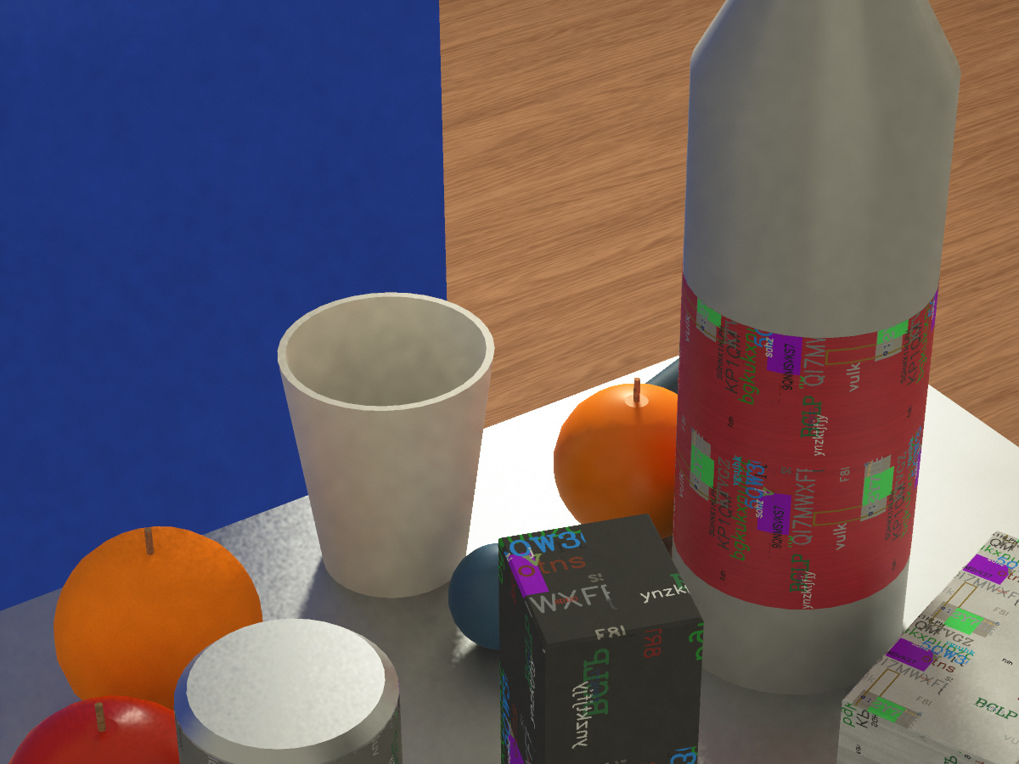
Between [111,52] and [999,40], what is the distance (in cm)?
229.7

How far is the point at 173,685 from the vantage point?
83.9 centimetres

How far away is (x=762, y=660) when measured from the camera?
0.883m

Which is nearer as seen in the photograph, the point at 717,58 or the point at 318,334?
the point at 717,58

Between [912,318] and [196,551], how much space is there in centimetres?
26.1

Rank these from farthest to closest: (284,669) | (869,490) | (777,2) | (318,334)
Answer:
(318,334), (869,490), (777,2), (284,669)

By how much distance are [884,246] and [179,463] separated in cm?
69.6

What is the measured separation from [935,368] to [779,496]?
1.871m

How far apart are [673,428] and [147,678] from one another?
0.228 metres

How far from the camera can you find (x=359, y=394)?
3.133 feet

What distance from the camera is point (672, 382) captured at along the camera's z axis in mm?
1031

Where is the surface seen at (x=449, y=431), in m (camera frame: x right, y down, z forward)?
(-0.022, 0.018, 0.893)

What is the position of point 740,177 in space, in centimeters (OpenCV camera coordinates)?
(7.4, -6.6, 78.2)

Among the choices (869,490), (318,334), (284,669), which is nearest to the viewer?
(284,669)

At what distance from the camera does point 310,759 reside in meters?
0.689

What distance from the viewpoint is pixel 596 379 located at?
266.2cm

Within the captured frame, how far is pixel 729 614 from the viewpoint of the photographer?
0.879m

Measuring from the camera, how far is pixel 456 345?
0.936 m

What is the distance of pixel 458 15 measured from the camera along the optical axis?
3430 mm

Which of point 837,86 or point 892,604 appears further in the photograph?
point 892,604

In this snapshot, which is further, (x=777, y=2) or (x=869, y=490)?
(x=869, y=490)

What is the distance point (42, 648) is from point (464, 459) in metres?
0.174

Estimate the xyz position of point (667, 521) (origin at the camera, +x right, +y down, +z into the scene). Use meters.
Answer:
(0.061, 0.054, 0.939)
